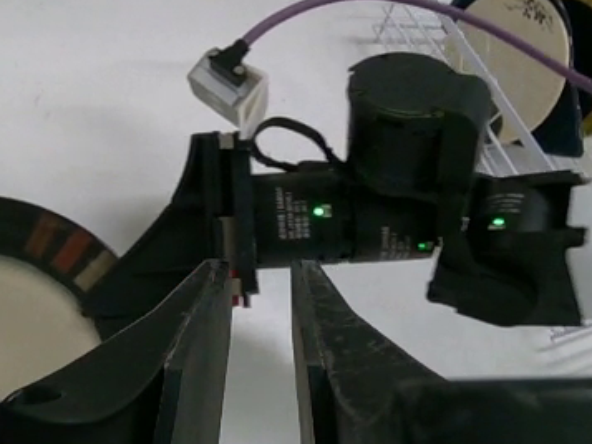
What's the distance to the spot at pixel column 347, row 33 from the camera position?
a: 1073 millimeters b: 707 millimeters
b
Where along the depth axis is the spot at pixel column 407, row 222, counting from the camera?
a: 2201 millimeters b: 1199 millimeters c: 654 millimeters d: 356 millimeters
d
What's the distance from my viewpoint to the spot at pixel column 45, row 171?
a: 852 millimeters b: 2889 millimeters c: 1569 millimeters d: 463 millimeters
d
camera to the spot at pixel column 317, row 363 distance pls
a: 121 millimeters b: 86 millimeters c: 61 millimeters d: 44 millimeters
b
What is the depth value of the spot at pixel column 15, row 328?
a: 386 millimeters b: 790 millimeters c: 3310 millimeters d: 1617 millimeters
a
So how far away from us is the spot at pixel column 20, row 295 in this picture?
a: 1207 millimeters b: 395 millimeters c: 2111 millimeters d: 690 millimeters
b
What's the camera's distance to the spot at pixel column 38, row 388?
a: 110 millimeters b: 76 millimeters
b
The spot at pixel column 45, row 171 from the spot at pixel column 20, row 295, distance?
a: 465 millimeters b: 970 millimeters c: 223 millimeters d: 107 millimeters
d
